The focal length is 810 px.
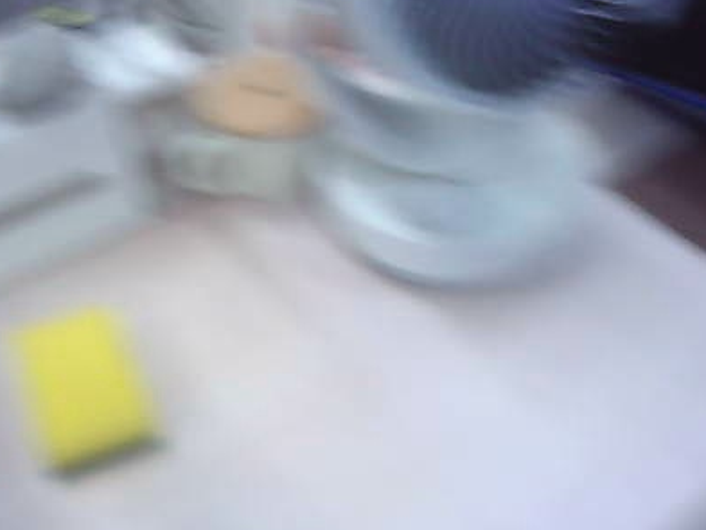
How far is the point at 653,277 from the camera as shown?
0.61 m

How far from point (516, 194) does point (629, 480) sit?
21.3cm

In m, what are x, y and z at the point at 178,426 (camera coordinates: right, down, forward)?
(-0.111, 0.103, 0.514)

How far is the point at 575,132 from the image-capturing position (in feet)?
2.14

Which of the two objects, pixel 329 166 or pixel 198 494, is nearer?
pixel 198 494

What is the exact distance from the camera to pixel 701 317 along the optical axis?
0.59 metres

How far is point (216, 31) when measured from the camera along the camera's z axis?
797mm

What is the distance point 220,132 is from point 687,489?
39.7cm

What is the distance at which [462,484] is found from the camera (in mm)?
490

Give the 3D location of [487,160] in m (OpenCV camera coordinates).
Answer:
(0.097, -0.075, 0.600)

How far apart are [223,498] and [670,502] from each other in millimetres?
263

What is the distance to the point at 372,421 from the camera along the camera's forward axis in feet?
1.71

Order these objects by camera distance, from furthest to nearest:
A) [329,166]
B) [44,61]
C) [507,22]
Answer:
[329,166], [44,61], [507,22]

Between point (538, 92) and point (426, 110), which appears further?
point (426, 110)

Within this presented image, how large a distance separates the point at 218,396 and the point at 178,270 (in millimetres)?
123

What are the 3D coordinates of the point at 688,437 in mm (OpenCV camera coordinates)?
(208, 107, 516)

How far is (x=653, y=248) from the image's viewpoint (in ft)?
2.08

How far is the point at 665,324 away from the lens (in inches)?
22.87

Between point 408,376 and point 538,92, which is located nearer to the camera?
point 538,92

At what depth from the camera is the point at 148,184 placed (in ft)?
2.06

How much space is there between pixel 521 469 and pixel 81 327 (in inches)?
11.60

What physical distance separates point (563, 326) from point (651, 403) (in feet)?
0.26

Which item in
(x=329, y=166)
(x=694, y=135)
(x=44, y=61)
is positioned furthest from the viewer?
(x=694, y=135)
